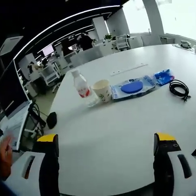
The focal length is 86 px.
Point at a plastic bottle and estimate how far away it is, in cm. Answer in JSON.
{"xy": [80, 85], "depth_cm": 31.2}
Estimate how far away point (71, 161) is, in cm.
21.0
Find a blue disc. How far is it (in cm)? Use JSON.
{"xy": [133, 87], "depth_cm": 38.4}
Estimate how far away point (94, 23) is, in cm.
405.0
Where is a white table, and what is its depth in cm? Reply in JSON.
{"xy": [108, 134], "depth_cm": 26.1}
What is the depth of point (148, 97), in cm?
32.7
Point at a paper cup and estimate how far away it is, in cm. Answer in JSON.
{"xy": [102, 90], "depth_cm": 33.3}
